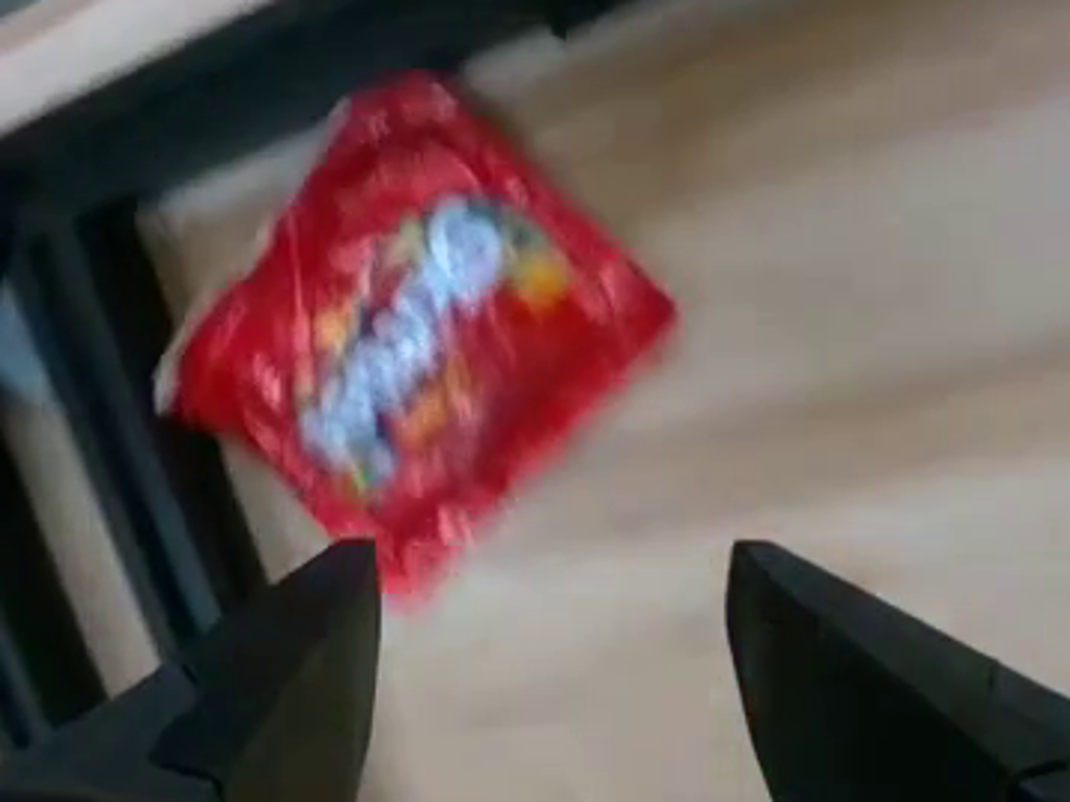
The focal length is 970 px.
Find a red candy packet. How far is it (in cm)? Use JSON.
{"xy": [442, 314], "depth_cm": 17.5}
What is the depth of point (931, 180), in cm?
15.7
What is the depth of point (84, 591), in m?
0.215
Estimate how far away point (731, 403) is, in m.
0.175
